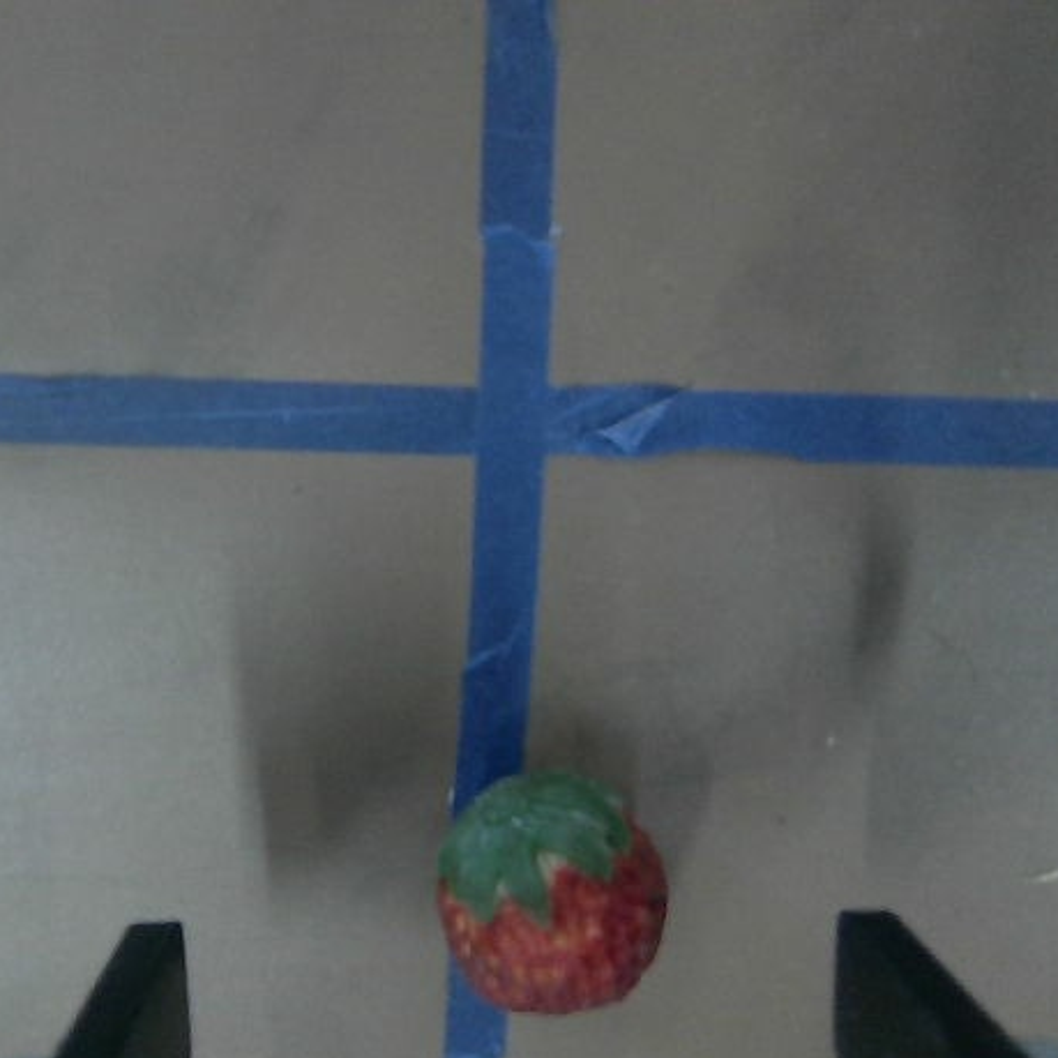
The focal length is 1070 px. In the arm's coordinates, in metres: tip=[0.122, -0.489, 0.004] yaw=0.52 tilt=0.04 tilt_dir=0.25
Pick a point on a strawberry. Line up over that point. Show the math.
Strawberry: at (549, 870)
Spot straight below the gripper: (504, 942)
Error right in the image ~ 0.004 m
Error up in the image ~ 0.019 m
Image right, in the arm's axes = (cos(yaw), sin(yaw)) = (cos(0.52), sin(0.52)) = (0.868, 0.497)
Image up, in the arm's axes = (-sin(yaw), cos(yaw)) = (-0.497, 0.868)
Move = error right * image right + error up * image up = 0.004 * (0.868, 0.497) + 0.019 * (-0.497, 0.868) = (-0.006, 0.018) m
Goal = tip + move = (0.122, -0.489) + (-0.006, 0.018) = (0.116, -0.471) m
Length of the move = sqrt((-0.006)**2 + 0.018**2) = 0.019 m
Lined up before moving (within 0.02 m)? 0.019 < 0.02, so yes
